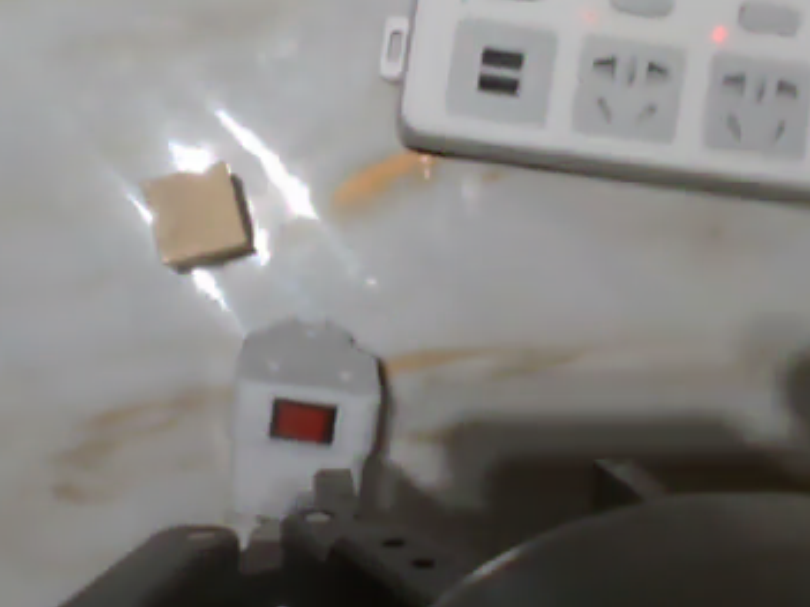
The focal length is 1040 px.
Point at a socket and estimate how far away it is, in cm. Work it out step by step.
Pixel: (631, 75)
Edges: (581, 82), (679, 96)
Size in the image = sqrt((679 - 581)**2 + (96 - 82)**2) = 99 px
Physical size ~ 3.2 cm
Distance = focal length * physical size / size in the image = 1040 * 3.2 / 99 = 33.6 cm
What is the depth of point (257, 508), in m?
0.309
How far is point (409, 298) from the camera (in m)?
0.375
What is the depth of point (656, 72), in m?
0.346
